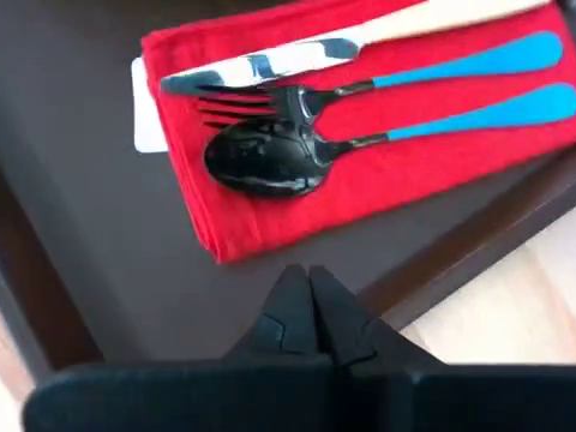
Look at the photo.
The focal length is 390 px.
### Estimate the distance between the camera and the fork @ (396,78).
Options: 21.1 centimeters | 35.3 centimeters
21.1 centimeters

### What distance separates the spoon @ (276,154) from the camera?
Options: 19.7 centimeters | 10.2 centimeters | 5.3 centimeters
19.7 centimeters

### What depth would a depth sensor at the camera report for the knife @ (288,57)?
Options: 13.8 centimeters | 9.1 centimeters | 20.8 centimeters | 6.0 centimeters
20.8 centimeters

